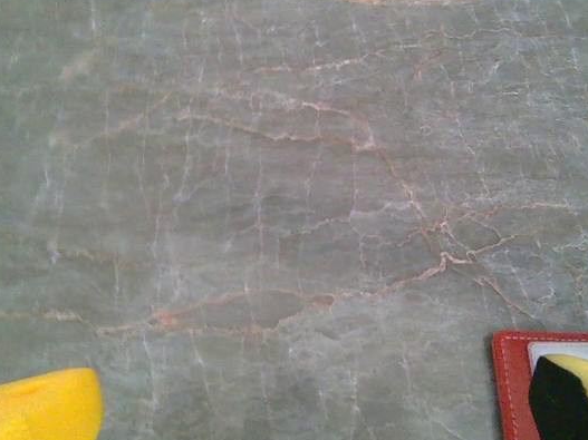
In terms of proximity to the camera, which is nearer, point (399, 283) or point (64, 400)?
point (64, 400)

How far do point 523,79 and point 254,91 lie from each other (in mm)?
147

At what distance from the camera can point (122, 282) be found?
18.9 centimetres

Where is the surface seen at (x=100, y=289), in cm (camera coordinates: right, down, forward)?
(-8.1, 2.9, 18.8)

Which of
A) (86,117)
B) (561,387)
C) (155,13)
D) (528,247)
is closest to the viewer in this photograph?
(561,387)

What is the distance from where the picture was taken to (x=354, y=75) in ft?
0.767

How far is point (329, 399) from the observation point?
0.172 metres

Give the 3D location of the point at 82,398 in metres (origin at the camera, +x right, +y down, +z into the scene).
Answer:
(-0.043, 0.036, 0.089)

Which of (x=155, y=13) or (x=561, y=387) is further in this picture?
(x=155, y=13)

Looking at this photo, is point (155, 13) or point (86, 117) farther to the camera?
point (155, 13)

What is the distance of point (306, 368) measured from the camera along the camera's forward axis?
0.580 ft

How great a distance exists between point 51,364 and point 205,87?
14.6 cm

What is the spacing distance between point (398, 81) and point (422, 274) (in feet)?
0.349

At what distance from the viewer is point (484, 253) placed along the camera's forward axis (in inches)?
7.74

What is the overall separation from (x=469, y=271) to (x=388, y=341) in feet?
0.161

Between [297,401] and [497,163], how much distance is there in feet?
0.484

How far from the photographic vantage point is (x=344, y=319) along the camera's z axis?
0.605 ft

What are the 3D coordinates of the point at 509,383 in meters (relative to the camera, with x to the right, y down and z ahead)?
(0.086, 0.065, 0.171)

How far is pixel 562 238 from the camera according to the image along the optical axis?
0.200 metres

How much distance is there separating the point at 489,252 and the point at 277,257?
0.096 m

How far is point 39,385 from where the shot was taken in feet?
0.274

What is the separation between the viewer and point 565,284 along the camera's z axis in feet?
0.628

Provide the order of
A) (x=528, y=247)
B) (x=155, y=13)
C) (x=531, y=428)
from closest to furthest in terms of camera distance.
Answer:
(x=531, y=428) → (x=528, y=247) → (x=155, y=13)
